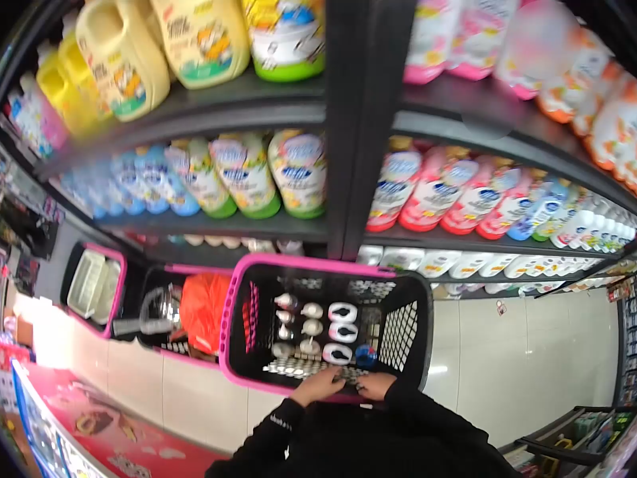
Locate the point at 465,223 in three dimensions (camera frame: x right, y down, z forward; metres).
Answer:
(0.330, -0.036, 0.479)

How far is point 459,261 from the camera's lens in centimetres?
70.5

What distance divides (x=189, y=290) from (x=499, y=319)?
5.320 ft

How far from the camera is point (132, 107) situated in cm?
22.1

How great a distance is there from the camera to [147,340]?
2.403ft

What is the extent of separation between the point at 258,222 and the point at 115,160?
0.384 meters

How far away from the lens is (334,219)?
1.555 ft

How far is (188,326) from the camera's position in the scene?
741 millimetres

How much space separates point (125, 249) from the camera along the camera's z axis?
85.4 centimetres

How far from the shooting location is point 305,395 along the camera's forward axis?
1.324ft

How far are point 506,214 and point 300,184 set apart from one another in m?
0.445

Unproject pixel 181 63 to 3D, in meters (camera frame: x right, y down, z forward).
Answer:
(-0.172, -0.217, 0.207)

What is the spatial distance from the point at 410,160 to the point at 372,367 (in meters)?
0.784

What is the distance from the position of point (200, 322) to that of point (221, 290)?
13.8 centimetres

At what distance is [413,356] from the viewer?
62.8 cm

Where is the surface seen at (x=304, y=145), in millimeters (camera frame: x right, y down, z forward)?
(-21, -139, 348)

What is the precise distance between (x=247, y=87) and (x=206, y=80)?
56 mm

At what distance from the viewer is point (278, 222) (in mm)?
584
